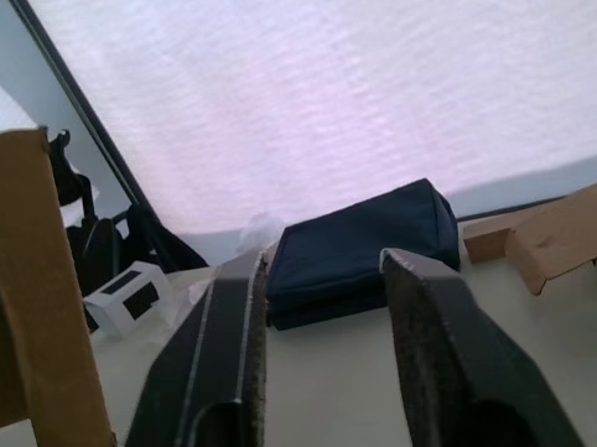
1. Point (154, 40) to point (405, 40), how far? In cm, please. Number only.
46.5
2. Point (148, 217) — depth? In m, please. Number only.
1.054
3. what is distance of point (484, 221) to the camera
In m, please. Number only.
0.570
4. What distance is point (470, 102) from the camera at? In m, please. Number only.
0.737
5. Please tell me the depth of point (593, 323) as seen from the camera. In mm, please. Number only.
376
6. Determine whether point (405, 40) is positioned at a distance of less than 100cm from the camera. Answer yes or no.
Yes
